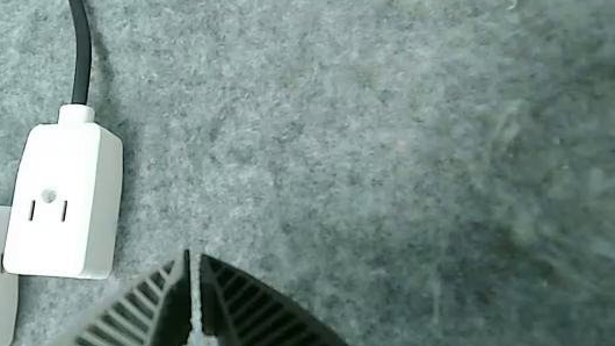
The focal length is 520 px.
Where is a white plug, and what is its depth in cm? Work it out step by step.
Pixel: (62, 233)
Opposite edges: (56, 275), (78, 105)
Size in pixels = √((78 − 56)² + (275 − 105)²) = 171 px
True size ≈ 5.6 cm
Depth = focal length × true size ÷ size in pixels = 520 × 5.6 ÷ 171 = 17.0 cm
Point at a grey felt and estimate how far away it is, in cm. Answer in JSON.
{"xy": [355, 92], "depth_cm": 16.2}
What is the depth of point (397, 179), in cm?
15.1
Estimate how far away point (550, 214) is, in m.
0.135
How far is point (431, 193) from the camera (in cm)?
14.7
